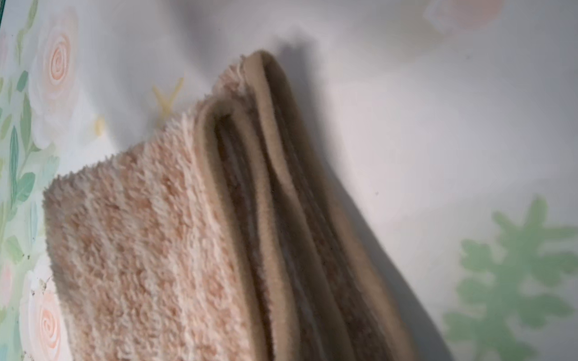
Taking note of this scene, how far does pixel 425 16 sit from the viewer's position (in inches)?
3.53

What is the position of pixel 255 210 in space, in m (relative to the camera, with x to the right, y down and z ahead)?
(-0.010, 0.009, 0.090)

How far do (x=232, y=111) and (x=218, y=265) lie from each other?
0.04m

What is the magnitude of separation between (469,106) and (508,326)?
0.161 ft

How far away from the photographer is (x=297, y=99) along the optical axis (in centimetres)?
10.7

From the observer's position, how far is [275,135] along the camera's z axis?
9.5cm

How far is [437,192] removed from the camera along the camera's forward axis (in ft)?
0.27

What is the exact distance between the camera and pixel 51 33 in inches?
8.87

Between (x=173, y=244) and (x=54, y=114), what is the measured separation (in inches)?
7.28

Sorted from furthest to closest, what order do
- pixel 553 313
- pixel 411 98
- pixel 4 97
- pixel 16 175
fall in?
pixel 4 97 → pixel 16 175 → pixel 411 98 → pixel 553 313

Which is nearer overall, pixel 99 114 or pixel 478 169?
pixel 478 169

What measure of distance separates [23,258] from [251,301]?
25.4cm

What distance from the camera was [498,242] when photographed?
75mm

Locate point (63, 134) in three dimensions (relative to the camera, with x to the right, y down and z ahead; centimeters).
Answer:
(-15.7, -3.0, 20.1)

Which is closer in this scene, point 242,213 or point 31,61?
point 242,213

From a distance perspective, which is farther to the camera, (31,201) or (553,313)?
(31,201)

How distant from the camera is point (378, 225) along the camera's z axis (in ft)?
0.29

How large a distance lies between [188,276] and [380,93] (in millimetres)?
79

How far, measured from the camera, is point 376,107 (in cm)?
9.3

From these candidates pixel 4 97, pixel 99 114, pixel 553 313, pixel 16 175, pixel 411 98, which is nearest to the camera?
pixel 553 313

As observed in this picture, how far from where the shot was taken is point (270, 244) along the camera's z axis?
3.29 inches

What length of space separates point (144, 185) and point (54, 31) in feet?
0.65

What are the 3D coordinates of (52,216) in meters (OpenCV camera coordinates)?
(-0.104, 0.015, 0.123)
